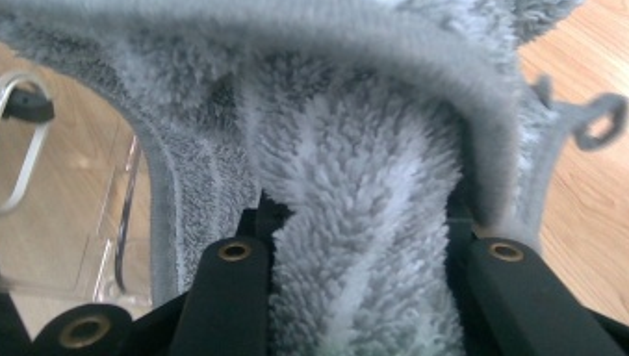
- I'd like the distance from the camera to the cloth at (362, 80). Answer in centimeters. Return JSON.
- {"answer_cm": 6.9}
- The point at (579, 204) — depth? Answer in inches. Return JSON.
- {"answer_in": 12.0}
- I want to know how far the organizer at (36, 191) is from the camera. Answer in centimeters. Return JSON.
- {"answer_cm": 31.8}
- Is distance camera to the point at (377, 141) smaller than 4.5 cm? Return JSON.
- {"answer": false}
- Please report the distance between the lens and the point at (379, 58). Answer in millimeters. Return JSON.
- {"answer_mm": 66}
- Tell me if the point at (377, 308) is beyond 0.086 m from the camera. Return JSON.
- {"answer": false}
